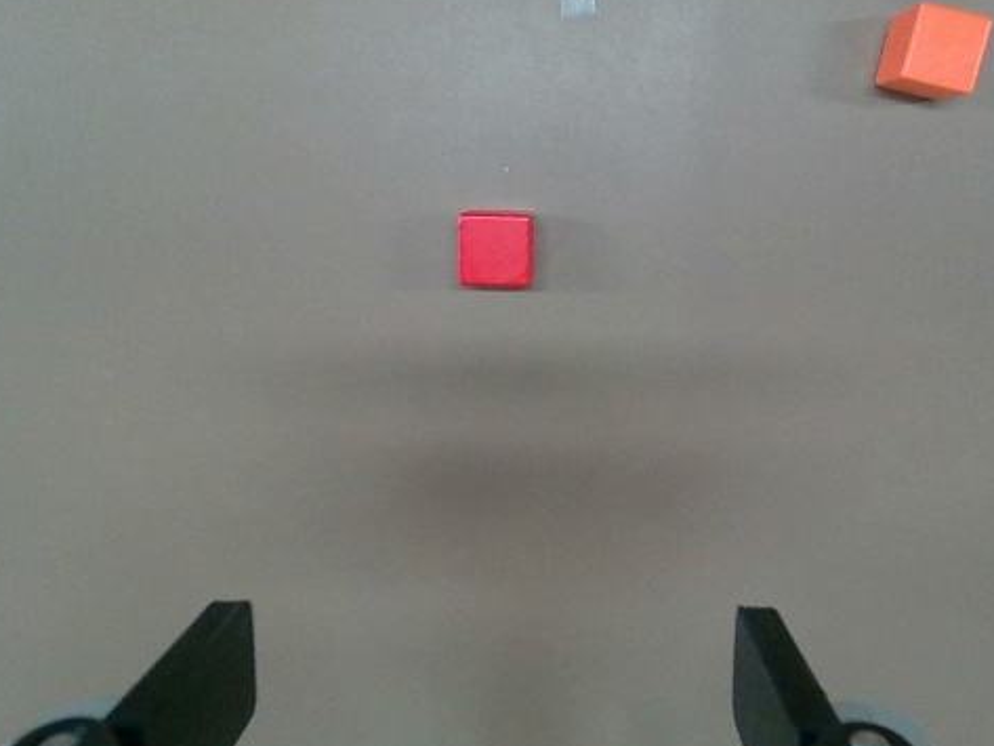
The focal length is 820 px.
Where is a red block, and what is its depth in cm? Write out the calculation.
Location: (494, 249)
Opposite edges: (457, 250), (534, 250)
Apparent span = 534 - 457 = 77 px
True span ≈ 5.3 cm
Distance from the camera = focal length × true span / apparent span = 820 × 5.3 / 77 = 56.4 cm
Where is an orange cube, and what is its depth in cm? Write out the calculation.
Location: (934, 51)
Opposite edges: (884, 40), (982, 65)
Apparent span = √((982 - 884)² + (65 - 40)²) = 101 px
True span ≈ 6.5 cm
Distance from the camera = focal length × true span / apparent span = 820 × 6.5 / 101 = 52.8 cm
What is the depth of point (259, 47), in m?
0.574
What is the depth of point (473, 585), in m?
0.647
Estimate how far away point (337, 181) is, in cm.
59.1
